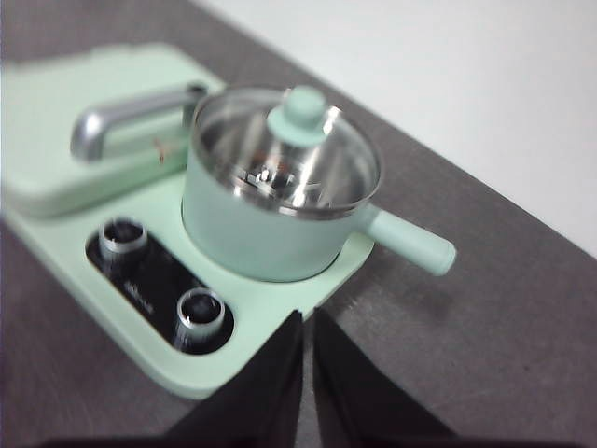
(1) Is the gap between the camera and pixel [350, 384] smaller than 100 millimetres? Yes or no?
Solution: yes
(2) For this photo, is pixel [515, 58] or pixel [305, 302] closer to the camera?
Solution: pixel [305, 302]
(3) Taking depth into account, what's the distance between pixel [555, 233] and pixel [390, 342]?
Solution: 394 millimetres
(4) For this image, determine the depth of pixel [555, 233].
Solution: 649 millimetres
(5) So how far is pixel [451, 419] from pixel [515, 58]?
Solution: 486 millimetres
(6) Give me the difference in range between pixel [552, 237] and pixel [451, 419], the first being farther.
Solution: 264 millimetres
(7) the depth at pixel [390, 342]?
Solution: 414 millimetres
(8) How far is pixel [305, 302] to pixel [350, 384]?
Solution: 268 millimetres
